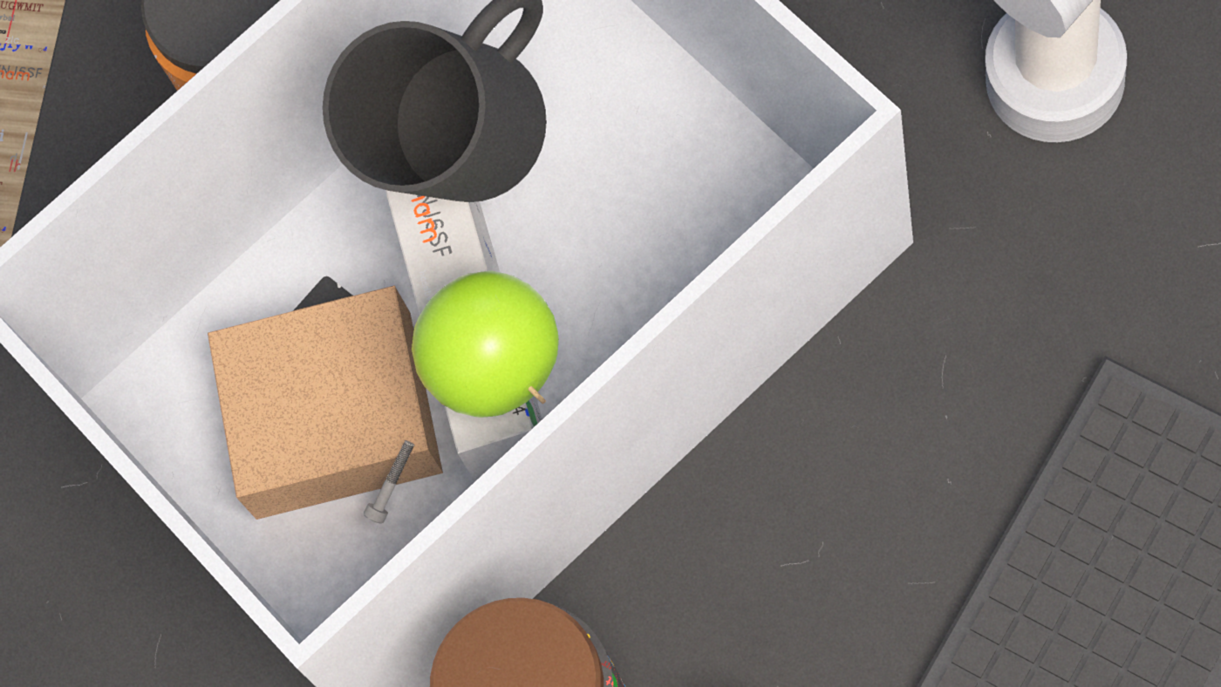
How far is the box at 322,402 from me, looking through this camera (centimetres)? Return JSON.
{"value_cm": 146}
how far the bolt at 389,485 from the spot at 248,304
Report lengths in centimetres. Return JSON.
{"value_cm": 15}
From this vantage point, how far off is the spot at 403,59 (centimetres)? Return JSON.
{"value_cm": 140}
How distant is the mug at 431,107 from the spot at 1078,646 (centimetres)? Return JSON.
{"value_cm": 42}
